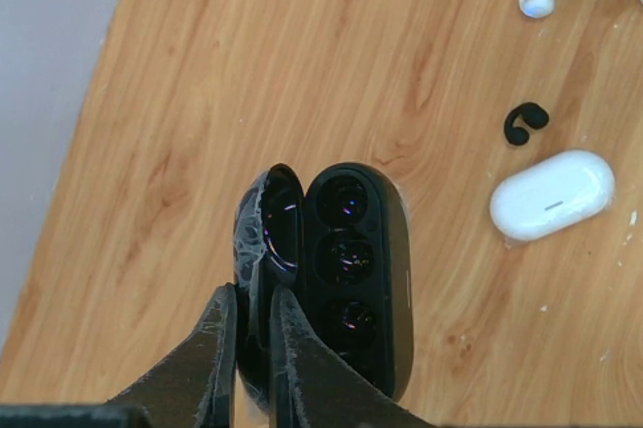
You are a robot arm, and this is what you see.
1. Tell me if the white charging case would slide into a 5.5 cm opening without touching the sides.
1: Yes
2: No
1
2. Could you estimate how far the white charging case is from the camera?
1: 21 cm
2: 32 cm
2
